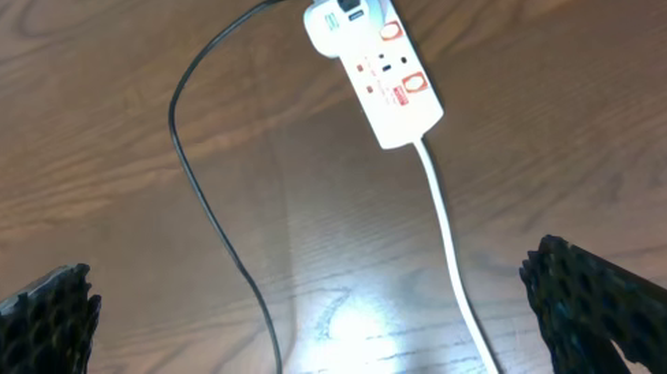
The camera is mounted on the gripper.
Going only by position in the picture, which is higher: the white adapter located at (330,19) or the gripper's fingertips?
the white adapter located at (330,19)
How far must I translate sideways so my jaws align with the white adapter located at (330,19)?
3.1cm right
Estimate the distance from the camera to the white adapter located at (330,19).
39.1cm
